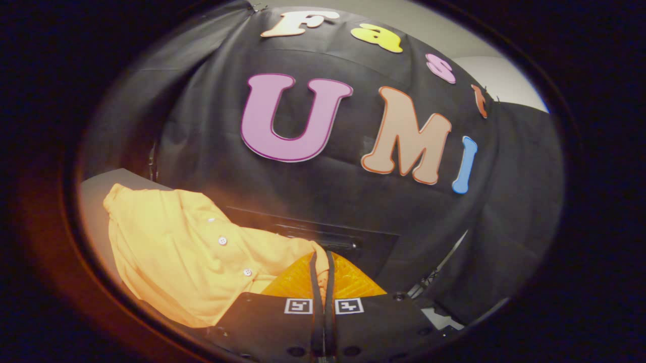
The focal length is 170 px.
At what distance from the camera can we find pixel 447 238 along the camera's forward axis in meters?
0.568

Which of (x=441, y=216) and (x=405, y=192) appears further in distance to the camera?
(x=441, y=216)

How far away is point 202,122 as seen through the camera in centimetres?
33.6

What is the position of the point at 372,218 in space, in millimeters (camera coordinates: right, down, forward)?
(140, 105, 474)

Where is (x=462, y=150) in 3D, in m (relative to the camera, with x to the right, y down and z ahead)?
(0.525, -0.165, 0.457)

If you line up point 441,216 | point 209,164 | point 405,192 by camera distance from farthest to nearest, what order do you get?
point 441,216 → point 405,192 → point 209,164

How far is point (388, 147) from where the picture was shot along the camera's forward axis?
41.4cm

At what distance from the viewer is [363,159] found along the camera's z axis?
418 mm

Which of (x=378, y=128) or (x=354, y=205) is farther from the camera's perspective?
(x=354, y=205)

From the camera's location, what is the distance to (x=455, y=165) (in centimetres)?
46.9

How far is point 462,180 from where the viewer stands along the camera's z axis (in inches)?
19.44

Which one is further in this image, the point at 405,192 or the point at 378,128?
the point at 405,192

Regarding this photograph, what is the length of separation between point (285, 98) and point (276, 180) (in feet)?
0.821

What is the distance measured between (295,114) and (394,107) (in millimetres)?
274

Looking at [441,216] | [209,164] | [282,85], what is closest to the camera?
[282,85]

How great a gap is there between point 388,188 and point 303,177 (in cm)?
24.3

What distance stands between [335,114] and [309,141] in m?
0.104

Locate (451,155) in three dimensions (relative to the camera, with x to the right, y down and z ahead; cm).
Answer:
(45.0, -13.3, 45.5)

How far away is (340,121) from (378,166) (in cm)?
17.1

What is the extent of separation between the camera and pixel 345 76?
13.76 inches

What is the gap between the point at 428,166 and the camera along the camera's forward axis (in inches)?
17.60

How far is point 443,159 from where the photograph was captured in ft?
1.482

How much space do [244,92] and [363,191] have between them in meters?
0.460
